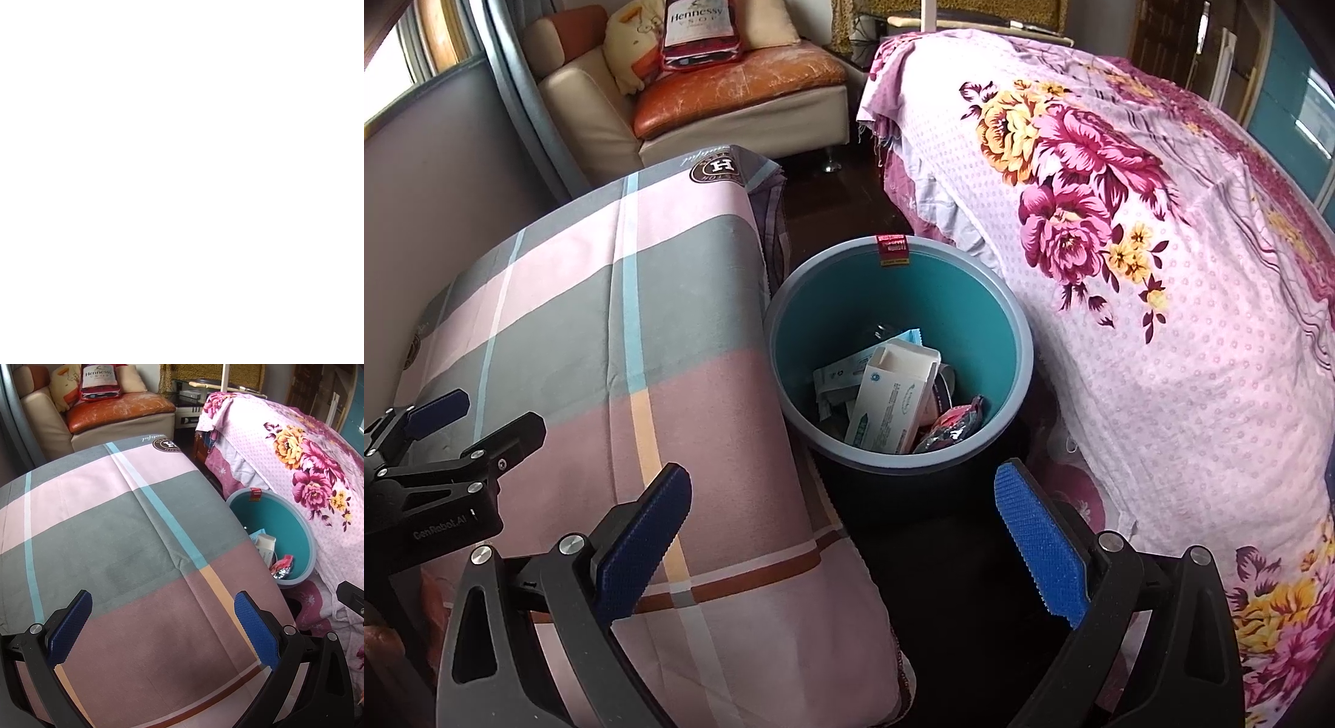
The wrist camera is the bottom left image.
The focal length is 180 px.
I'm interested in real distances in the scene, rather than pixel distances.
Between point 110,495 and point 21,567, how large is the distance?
0.582ft

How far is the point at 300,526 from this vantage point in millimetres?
360

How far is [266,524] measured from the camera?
44.3 centimetres

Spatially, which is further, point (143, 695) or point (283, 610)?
point (283, 610)

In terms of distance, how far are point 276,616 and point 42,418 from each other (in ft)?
3.513

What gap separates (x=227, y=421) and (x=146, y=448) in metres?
0.380

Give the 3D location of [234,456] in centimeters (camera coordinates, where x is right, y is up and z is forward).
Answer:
(19.6, 31.8, 56.4)

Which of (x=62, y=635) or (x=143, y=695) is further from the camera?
(x=143, y=695)

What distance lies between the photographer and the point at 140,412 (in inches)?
29.76

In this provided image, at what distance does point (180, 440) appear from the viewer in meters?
1.269

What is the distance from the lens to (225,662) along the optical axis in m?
0.154

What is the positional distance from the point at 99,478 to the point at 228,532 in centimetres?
22.9

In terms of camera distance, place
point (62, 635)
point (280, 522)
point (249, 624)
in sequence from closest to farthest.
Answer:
point (62, 635), point (249, 624), point (280, 522)

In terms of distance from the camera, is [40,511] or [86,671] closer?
[86,671]

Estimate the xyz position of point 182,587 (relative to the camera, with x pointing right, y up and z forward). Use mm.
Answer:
(1, -47, 192)

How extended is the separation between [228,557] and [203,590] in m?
0.054

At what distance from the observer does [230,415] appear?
48.0 centimetres

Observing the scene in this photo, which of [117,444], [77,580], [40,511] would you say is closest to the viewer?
[77,580]

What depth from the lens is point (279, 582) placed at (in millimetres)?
263

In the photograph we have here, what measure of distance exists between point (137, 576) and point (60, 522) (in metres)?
0.149

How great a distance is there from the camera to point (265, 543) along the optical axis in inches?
14.74

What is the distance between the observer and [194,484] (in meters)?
0.279

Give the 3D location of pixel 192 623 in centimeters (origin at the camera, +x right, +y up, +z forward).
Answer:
(1.2, -8.1, 17.4)
